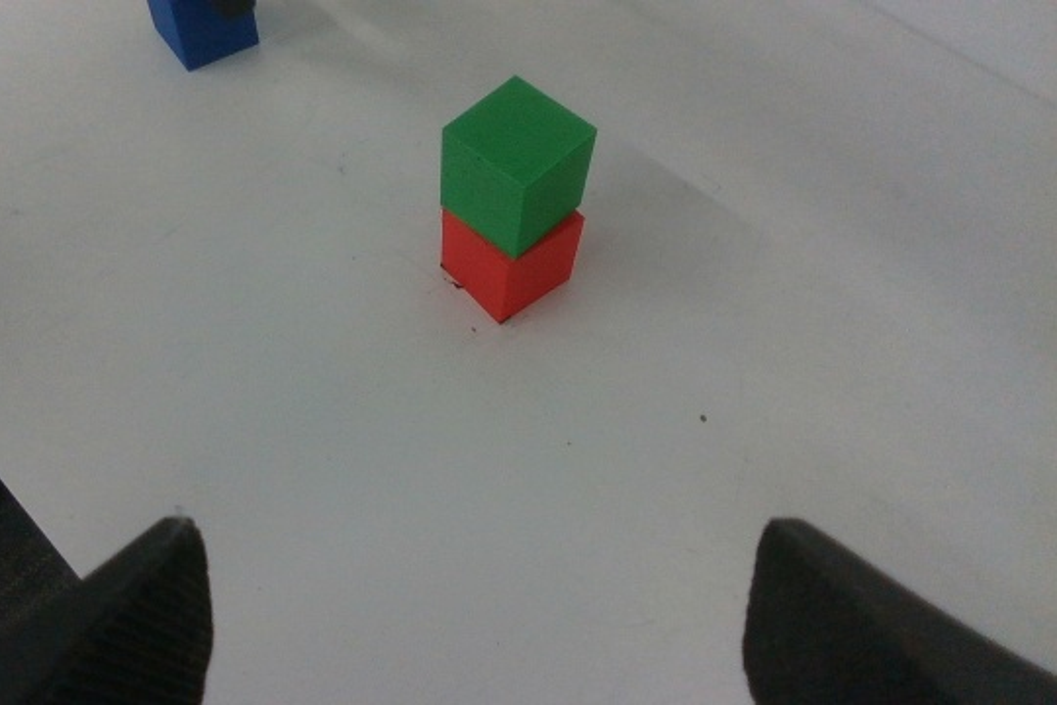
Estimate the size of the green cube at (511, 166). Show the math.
Physical size ≈ 6.7 cm
Edge pixels: (469, 223), (558, 104)
Size in pixels = √((558 - 469)² + (223 - 104)²) = 149 px
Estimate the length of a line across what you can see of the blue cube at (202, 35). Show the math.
Physical size ≈ 5.7 cm
Edge pixels: (163, 35), (257, 35)
Size in pixels = 257 - 163 = 94 px
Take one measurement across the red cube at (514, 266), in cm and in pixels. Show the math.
Physical size ≈ 6.8 cm
Edge pixels: (442, 265), (571, 267)
Size in pixels = √((571 - 442)² + (267 - 265)²) = 129 px
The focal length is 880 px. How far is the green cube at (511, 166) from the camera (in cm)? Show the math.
Distance = focal length · physical size / size in pixels = 880 · 6.7 / 149 = 39.6 cm
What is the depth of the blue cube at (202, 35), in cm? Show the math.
Distance = focal length · physical size / size in pixels = 880 · 5.7 / 94 = 53.4 cm
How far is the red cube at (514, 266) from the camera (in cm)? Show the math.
Distance = focal length · physical size / size in pixels = 880 · 6.8 / 129 = 46.4 cm
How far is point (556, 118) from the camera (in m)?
0.39
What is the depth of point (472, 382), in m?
0.44
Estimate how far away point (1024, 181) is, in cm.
52.1
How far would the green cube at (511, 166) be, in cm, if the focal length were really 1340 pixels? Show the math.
Distance = focal length · physical size / size in pixels = 1340 · 6.7 / 149 = 60.3 cm
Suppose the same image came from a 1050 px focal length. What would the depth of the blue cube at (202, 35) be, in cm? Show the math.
Distance = focal length · physical size / size in pixels = 1050 · 5.7 / 94 = 63.7 cm
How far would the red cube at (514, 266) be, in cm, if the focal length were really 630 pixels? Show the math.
Distance = focal length · physical size / size in pixels = 630 · 6.8 / 129 = 33.2 cm
